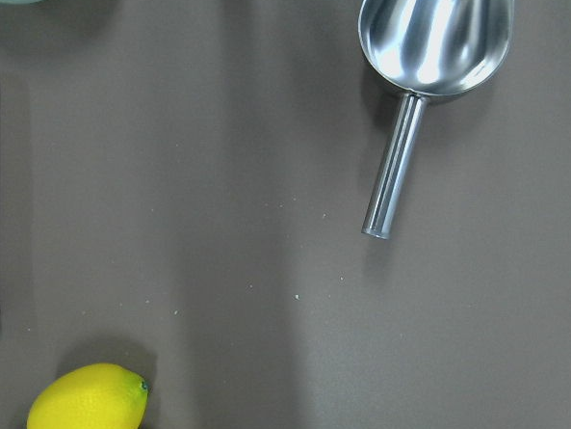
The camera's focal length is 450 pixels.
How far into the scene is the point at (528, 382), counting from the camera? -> The point at (528, 382) sits about 32.7cm away.
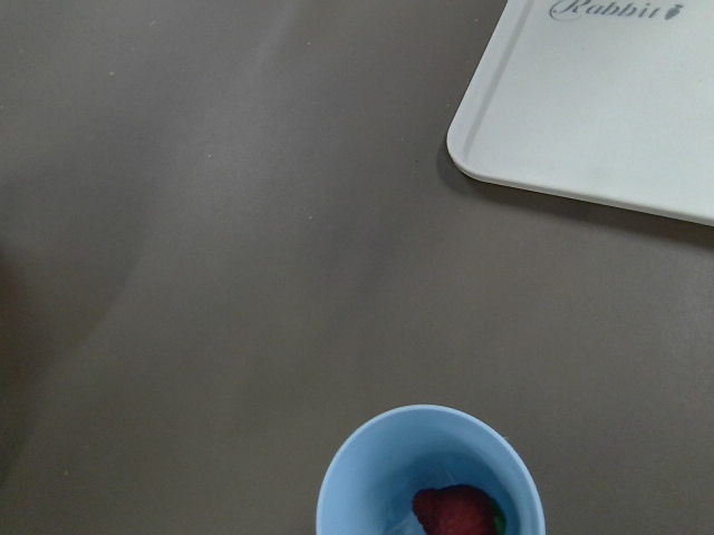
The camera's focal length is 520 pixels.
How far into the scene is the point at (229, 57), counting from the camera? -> The point at (229, 57) sits about 46.1cm away.
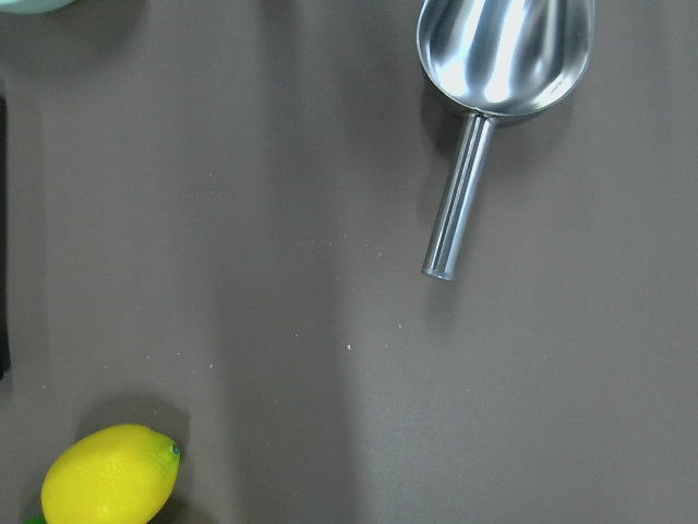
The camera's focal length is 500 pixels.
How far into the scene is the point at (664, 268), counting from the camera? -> The point at (664, 268) sits about 32.1cm away.
